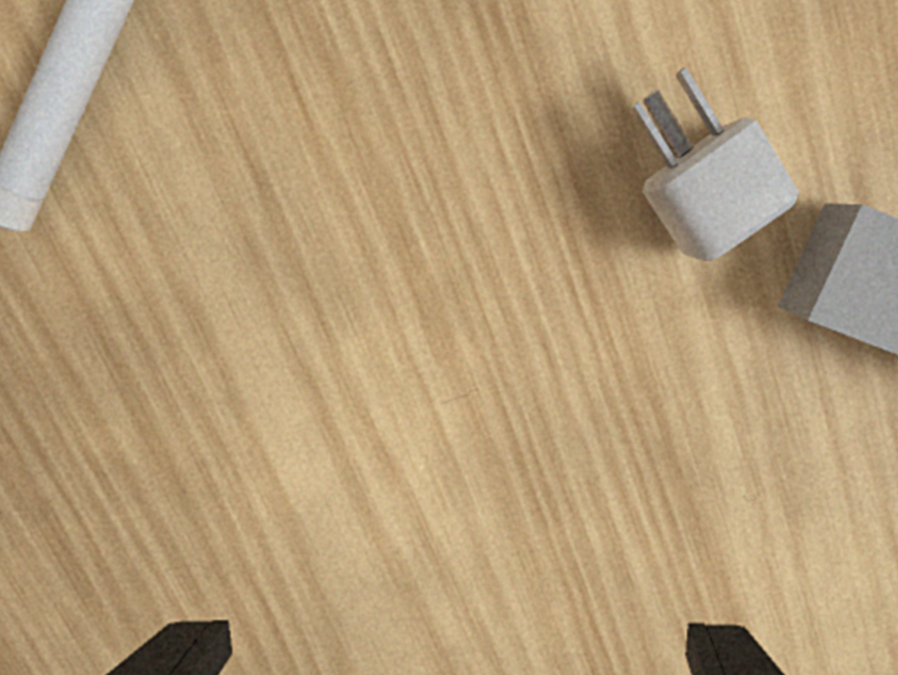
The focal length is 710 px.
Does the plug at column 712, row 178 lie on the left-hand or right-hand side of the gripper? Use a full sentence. From the hand's current position, the plug at column 712, row 178 is to the right.
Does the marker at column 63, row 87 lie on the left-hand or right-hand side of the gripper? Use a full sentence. From the hand's current position, the marker at column 63, row 87 is to the left.
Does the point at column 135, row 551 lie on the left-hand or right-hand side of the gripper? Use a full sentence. From the hand's current position, the point at column 135, row 551 is to the left.
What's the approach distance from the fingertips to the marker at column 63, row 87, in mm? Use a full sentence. Counting only the direction the gripper points, the marker at column 63, row 87 is ahead of the jaw tips by 99 millimeters.
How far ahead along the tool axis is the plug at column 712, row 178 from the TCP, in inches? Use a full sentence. Along the gripper's pointing direction, the plug at column 712, row 178 lies ahead of the fingertips by 3 inches.
